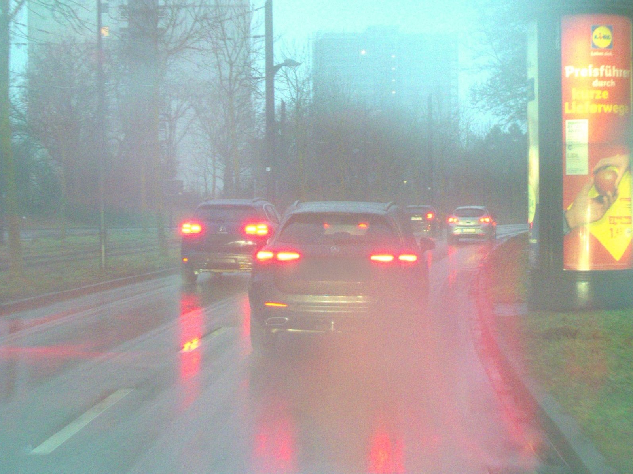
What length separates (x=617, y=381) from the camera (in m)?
10.8

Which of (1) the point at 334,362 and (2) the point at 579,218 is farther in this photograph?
(2) the point at 579,218

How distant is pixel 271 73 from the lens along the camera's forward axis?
4222 cm

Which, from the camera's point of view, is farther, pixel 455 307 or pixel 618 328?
pixel 618 328

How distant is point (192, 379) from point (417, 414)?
7.20 feet

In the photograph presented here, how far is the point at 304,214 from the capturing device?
1320cm

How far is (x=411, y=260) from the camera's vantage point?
43.0ft

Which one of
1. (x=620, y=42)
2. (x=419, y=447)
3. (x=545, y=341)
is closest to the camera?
(x=419, y=447)

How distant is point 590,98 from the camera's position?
18.0m

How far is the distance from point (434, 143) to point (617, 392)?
11.9 ft

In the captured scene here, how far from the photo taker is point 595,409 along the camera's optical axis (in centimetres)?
979

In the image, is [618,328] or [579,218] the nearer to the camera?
[618,328]

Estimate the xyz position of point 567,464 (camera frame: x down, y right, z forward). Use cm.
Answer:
(139, 154, 832)

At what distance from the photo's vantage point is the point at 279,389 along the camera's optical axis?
13189 millimetres

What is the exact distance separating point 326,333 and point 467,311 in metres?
1.38

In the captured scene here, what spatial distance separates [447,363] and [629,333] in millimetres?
2560

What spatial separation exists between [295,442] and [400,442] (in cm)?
101

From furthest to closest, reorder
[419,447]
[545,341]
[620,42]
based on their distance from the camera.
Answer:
[620,42]
[545,341]
[419,447]

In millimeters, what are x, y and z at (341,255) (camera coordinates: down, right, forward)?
(181, 245, 13172)

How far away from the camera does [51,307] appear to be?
66.0 feet

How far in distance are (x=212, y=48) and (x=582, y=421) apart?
25.3m

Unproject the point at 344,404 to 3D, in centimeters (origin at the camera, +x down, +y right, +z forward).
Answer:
(161, 27, 1310)

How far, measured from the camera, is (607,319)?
16.0m
